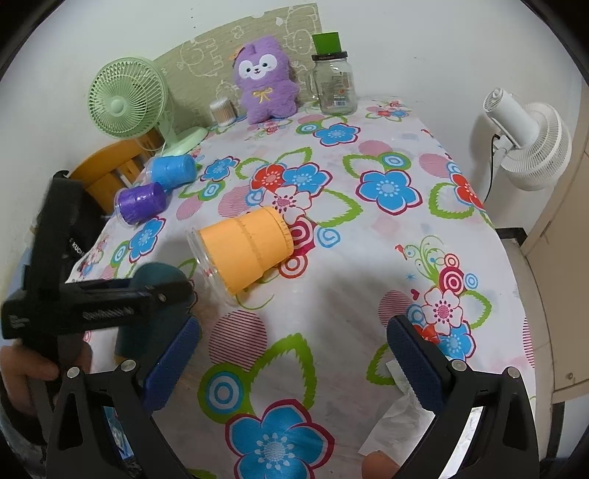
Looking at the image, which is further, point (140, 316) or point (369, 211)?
point (369, 211)

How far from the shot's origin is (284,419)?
14.0cm

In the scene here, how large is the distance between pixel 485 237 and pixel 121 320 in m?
0.331

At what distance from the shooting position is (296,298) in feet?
0.655

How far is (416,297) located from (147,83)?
58.0 cm

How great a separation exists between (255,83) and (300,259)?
1.408 ft

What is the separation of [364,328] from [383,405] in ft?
0.214

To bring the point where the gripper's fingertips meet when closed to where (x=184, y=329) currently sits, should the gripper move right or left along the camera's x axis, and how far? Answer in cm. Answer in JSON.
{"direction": "left", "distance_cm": 5.0}

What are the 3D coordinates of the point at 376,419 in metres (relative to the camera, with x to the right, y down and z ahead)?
(0.061, 0.122, 0.125)

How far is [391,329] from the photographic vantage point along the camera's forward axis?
0.337 ft

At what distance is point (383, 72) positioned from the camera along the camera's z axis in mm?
413

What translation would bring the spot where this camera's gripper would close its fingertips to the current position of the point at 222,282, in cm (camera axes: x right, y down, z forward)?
(-5.6, -1.3, 4.1)

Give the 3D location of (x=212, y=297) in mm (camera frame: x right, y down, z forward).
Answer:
(-83, 46, 221)

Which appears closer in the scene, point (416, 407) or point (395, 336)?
point (395, 336)

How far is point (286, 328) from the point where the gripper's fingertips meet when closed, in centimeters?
6.4

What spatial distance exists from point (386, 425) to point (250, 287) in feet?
0.568

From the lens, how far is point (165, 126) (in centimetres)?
46.6

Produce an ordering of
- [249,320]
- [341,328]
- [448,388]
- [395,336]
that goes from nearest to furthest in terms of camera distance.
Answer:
[448,388], [395,336], [341,328], [249,320]

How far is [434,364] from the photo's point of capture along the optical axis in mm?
64

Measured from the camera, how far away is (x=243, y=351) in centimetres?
18.1

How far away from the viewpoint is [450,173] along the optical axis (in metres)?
0.246

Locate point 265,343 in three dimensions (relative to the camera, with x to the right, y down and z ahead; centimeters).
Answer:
(-2.3, 7.8, 18.1)

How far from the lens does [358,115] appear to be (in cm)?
39.8

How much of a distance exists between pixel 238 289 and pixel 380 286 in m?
0.122

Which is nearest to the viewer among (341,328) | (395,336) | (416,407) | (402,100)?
(395,336)

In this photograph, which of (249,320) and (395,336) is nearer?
(395,336)

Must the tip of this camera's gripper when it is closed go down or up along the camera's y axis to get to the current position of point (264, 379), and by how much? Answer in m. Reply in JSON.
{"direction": "down", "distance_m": 0.067}
